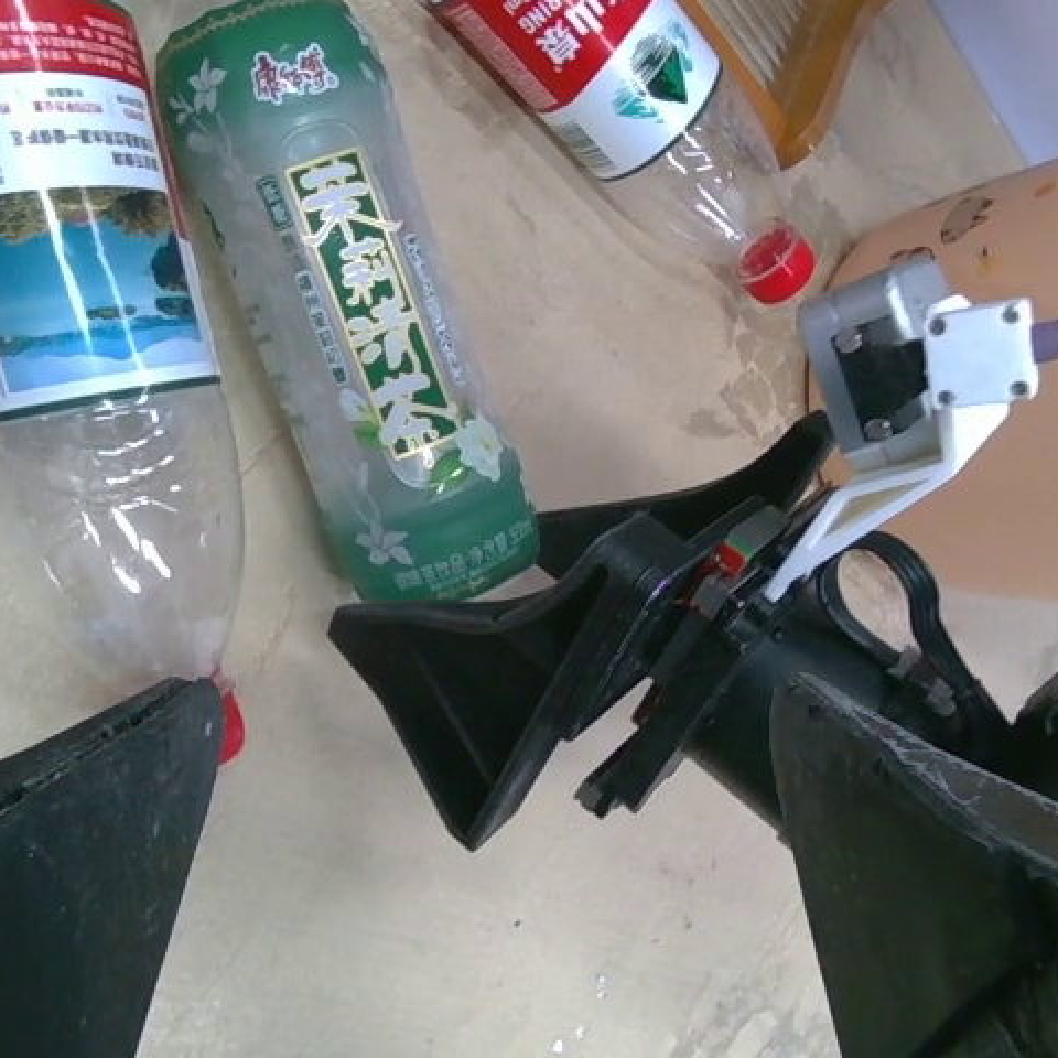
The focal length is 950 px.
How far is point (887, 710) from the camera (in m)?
0.23
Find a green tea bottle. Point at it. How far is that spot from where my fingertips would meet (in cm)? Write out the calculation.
Where the fingertips would meet: at (493, 693), depth ≈ 14.8 cm
Green tea bottle: at (289, 155), depth ≈ 25.2 cm
Ahead = object depth − fingertip depth = 25.2 − 14.8 = 10.4 cm
Right of the fingertips ≈ -6.0 cm
Down from the fingertips ≈ -12.6 cm
Straight-line distance = √(ahead² + right² + down²) = √(10.4² + (-6.0)² + (-12.6)²) = 17.4 cm
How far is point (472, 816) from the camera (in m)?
0.24
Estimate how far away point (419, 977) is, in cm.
34.7
